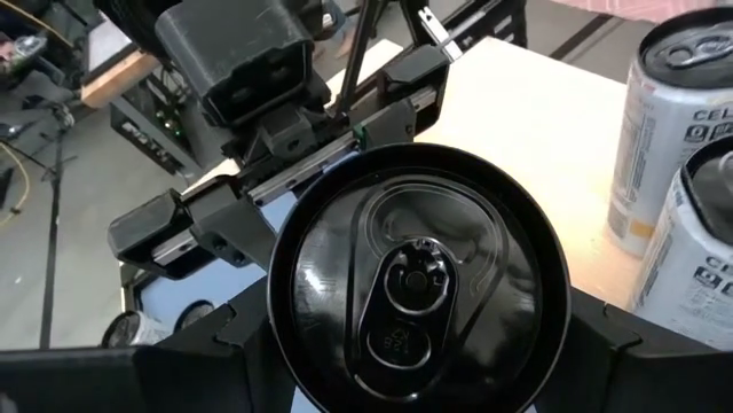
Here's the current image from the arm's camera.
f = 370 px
For this image, determine the depth of the spot at x=357, y=117. A rough figure will do.
20 centimeters or so.
Tell me whether the spot at x=37, y=131 is closer to the camera than the spot at x=466, y=353. (yes/no)
No.
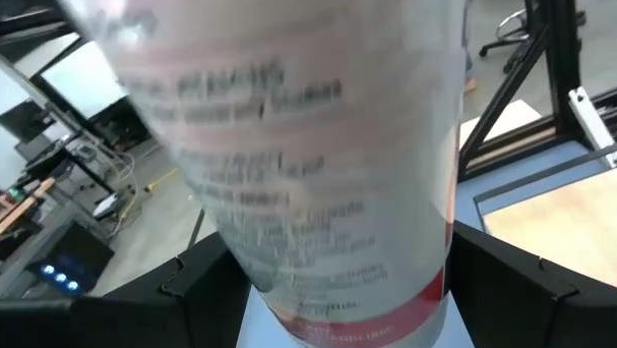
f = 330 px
For this image, determine the depth of the spot at x=421, y=234. A rough figure will do.
7 centimeters or so.
Tell me whether the spot at x=315, y=328 is closer to the camera than the spot at x=34, y=107. (yes/no)
Yes.
